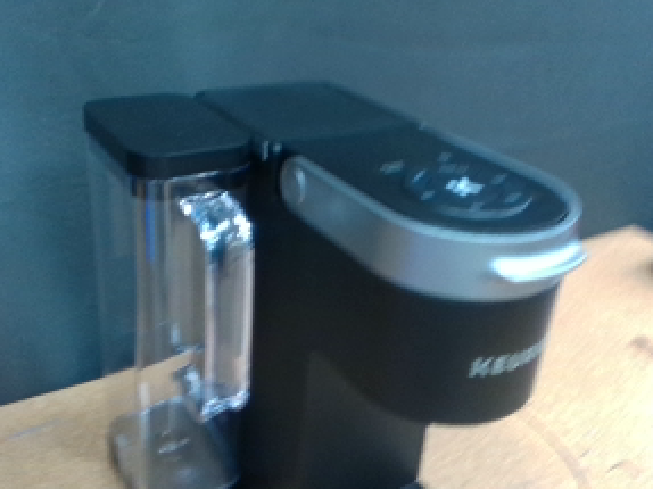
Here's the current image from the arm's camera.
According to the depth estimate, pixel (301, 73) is 26 in from the camera.
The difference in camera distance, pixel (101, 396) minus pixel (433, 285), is 13 in.
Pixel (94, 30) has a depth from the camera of 22 in.
